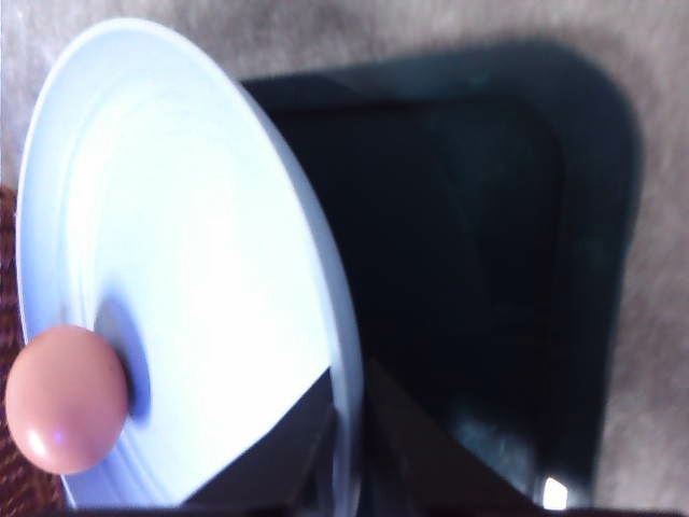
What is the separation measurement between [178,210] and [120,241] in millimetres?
45

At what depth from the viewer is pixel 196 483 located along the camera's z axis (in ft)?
0.596

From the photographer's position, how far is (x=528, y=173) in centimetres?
10.4

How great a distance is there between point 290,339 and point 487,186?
0.224 ft

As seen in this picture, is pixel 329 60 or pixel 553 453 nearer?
pixel 553 453

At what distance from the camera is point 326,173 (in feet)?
0.454

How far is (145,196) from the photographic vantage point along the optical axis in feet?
0.588

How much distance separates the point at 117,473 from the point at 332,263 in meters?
0.178

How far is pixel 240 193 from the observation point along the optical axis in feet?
0.468

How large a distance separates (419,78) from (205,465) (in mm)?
150

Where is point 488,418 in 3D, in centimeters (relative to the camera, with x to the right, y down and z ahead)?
(3.2, 3.9, 11.7)

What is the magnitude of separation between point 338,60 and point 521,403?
0.328ft

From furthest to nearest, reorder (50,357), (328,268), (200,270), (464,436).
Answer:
(50,357) → (200,270) → (464,436) → (328,268)

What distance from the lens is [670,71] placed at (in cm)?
9.1

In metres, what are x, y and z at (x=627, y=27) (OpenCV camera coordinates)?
(0.052, -0.044, 0.094)

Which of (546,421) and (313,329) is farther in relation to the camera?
(313,329)

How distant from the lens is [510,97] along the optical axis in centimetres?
10.3

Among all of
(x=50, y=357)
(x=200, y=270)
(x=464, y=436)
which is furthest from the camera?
(x=50, y=357)

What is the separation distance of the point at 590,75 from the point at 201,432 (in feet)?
0.536

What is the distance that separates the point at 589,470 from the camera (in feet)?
0.345

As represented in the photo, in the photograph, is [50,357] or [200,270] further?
[50,357]

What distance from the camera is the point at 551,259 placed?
0.341 ft

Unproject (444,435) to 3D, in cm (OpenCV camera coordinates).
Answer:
(1.6, 3.1, 8.5)
